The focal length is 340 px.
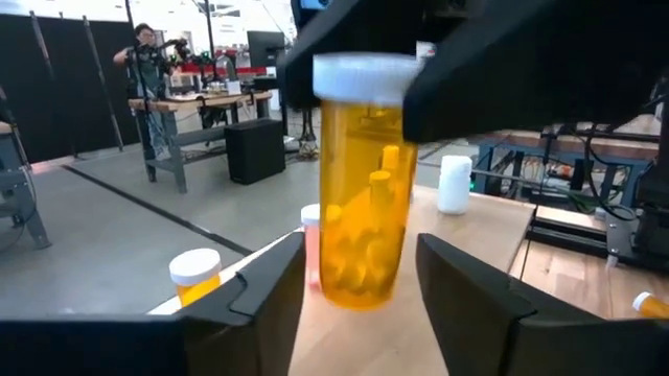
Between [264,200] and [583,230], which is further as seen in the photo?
[264,200]

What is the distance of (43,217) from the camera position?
266.1 cm

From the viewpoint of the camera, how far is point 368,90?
0.236 ft

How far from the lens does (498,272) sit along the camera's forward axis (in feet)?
0.26

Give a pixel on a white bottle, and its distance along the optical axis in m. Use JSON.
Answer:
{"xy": [454, 183], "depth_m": 0.373}

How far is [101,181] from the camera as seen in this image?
3.46 m

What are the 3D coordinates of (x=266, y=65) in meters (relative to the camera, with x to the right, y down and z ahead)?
(-0.821, -1.461, 3.928)

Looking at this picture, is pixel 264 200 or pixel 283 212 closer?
pixel 283 212

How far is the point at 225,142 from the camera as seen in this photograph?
3340 millimetres

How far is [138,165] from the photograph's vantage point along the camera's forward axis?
390.1cm

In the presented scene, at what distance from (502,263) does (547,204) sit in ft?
7.57

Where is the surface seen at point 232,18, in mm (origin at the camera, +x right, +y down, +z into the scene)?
(-1404, -2330, 4538)

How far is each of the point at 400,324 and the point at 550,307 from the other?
0.585 feet

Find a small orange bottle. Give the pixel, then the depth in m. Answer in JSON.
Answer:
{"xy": [195, 274], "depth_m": 0.177}

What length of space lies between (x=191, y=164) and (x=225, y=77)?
1068mm

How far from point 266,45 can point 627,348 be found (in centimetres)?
430.7

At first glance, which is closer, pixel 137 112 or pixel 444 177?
pixel 444 177

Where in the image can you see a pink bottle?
(312, 245)

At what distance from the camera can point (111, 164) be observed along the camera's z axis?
156.61 inches

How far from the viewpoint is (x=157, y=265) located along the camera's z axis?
6.698ft
